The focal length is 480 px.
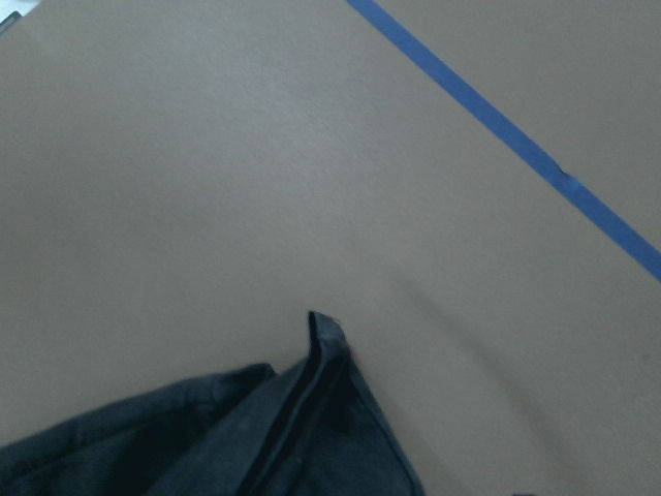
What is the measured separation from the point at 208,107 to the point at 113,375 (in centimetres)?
14.0

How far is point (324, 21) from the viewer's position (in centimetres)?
24.8

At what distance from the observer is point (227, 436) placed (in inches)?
8.17

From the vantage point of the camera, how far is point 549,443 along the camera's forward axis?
0.201 meters

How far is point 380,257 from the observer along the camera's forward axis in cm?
22.3

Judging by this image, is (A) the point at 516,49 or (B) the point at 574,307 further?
(A) the point at 516,49

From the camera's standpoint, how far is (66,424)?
0.727ft

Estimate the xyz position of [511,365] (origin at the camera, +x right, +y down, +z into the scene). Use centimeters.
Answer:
(7.9, 5.2, 20.9)

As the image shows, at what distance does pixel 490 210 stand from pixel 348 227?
66 millimetres

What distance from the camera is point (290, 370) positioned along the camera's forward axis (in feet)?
0.709

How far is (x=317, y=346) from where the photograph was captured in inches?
8.58

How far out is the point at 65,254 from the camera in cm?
24.1

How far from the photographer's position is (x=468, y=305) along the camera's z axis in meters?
0.215

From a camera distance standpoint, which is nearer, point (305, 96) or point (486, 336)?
point (486, 336)

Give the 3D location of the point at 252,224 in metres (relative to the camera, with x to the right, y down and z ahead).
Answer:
(-0.039, -0.011, 0.233)

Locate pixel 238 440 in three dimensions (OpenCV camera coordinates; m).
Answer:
(-0.040, 0.084, 0.206)

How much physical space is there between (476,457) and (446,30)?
201 millimetres

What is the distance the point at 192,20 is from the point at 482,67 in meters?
0.155

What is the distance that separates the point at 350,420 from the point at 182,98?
7.13 inches

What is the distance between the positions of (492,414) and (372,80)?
167 mm
